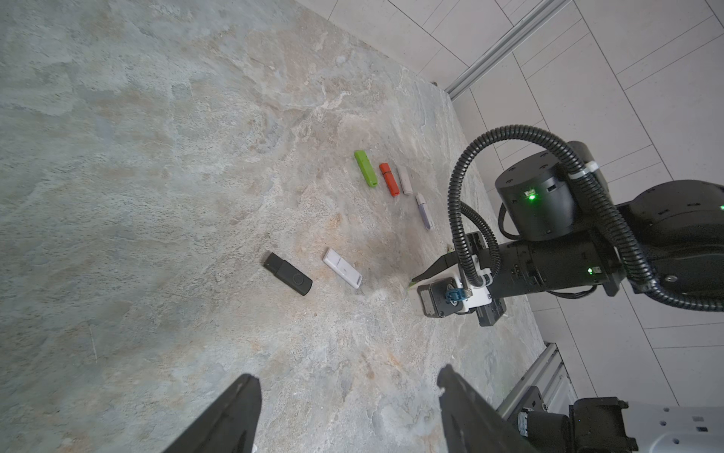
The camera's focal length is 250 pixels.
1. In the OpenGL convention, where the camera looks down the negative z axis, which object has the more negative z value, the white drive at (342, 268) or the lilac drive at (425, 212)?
the lilac drive
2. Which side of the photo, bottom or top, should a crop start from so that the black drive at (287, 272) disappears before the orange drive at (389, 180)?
bottom
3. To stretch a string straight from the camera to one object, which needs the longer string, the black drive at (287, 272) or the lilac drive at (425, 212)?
the lilac drive
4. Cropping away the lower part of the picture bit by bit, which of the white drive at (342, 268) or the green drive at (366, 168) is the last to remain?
the green drive
